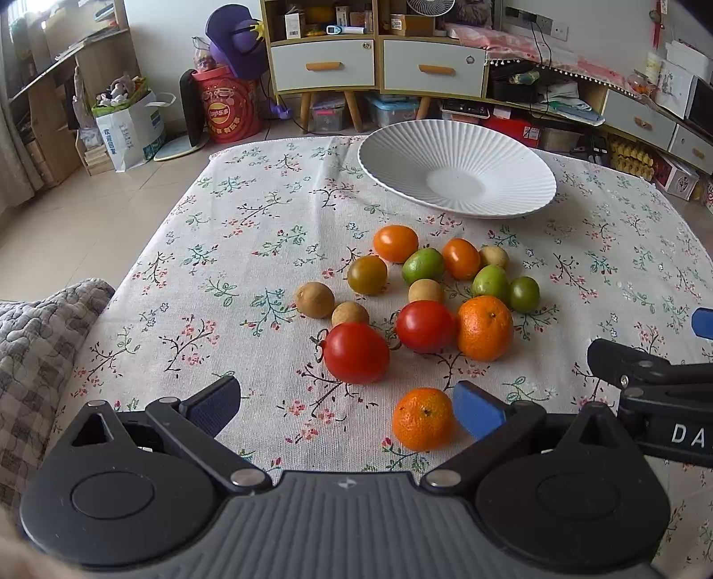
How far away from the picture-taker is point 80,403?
0.647 ft

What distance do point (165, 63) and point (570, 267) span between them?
1.732m

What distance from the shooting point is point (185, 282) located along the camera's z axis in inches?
10.79

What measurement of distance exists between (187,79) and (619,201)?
138.2 cm

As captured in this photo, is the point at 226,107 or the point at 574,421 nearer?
the point at 574,421

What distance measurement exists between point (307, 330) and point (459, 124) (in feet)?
1.059

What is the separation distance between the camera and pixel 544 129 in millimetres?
1008

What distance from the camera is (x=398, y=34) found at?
32.55 inches

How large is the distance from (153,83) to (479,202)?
168.2 centimetres

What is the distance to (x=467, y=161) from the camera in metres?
0.347

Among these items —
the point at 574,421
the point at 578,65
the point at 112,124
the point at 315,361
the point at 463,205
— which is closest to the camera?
the point at 574,421

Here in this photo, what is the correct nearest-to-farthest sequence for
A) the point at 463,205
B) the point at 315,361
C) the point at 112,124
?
the point at 315,361 < the point at 463,205 < the point at 112,124

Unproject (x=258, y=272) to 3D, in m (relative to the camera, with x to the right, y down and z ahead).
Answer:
(-0.075, -0.028, 0.274)

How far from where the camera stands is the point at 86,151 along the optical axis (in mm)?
1154

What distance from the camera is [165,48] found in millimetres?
1009

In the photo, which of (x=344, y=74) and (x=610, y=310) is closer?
(x=610, y=310)

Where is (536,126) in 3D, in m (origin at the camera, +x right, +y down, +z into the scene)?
(0.733, -0.691, 0.992)

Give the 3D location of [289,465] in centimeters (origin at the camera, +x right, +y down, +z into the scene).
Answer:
(-3.3, 9.3, 17.6)

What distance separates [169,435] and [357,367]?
12.7cm

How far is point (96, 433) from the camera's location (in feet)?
0.237

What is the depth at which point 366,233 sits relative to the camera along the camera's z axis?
0.297 metres

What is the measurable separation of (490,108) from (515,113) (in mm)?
109

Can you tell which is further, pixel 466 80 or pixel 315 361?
pixel 466 80
